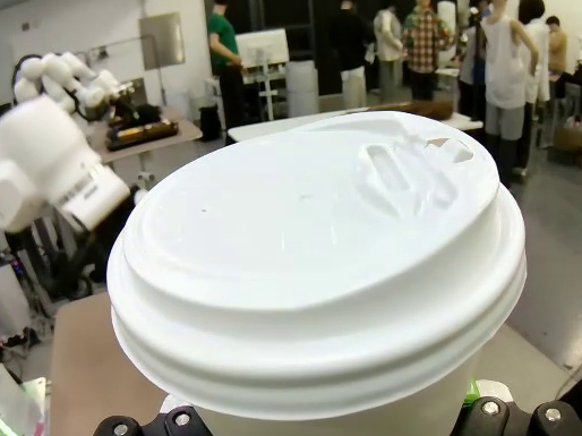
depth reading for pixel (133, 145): 6.5 feet
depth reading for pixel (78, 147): 1.4 feet
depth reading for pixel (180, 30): 18.1 feet
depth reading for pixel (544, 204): 9.3 feet
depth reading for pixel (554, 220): 8.6 feet
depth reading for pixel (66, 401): 2.0 feet
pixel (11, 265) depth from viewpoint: 6.4 feet
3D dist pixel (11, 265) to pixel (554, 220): 11.8 feet
